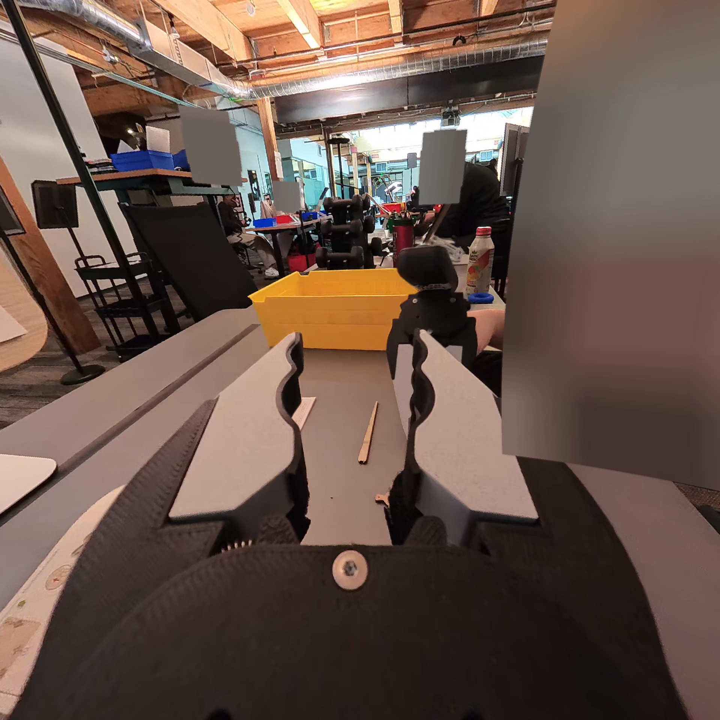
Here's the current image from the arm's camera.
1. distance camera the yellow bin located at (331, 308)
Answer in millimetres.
The depth is 500 millimetres.
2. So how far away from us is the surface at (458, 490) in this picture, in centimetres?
The camera is 6.6 centimetres from the surface at (458, 490).
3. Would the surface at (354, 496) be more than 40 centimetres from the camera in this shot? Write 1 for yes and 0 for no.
0
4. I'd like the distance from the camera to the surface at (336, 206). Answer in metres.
Roughly 1.119 metres.
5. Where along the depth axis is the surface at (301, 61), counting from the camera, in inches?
Its depth is about 195.3 inches.
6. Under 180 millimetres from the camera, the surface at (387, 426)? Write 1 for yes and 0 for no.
0
